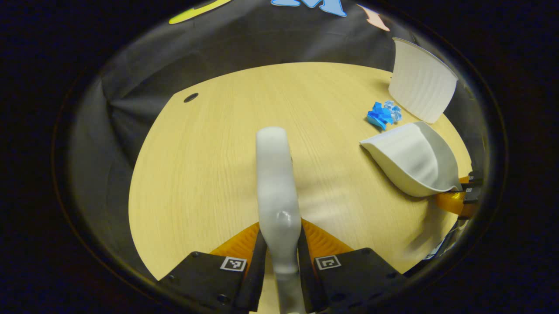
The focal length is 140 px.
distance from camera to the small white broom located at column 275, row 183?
11.7 centimeters

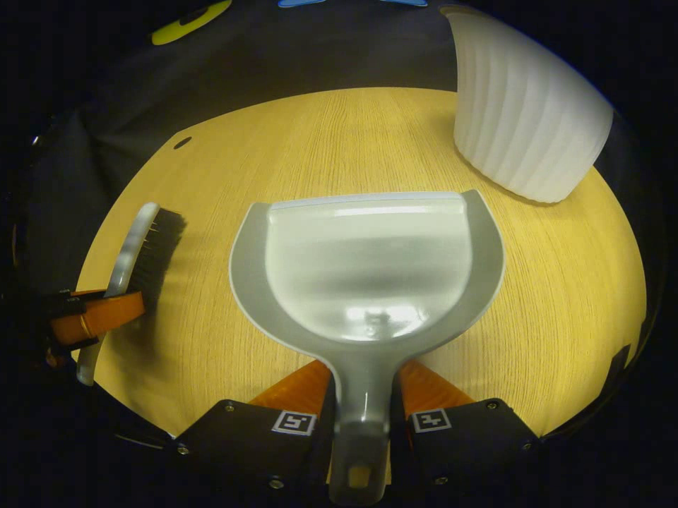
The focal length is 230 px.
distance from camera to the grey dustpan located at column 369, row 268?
17.0 centimeters

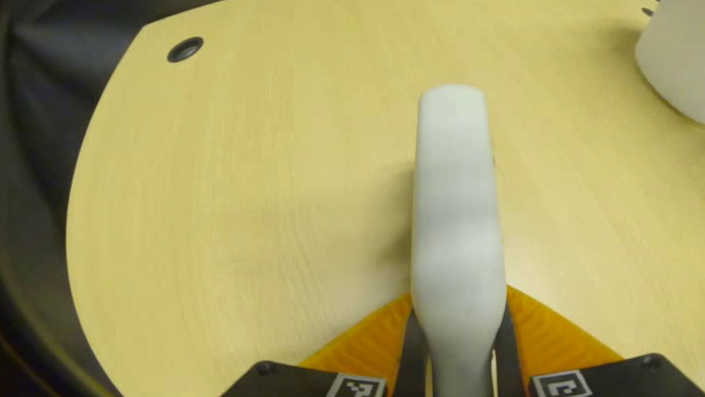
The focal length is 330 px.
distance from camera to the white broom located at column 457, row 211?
12.1 centimeters

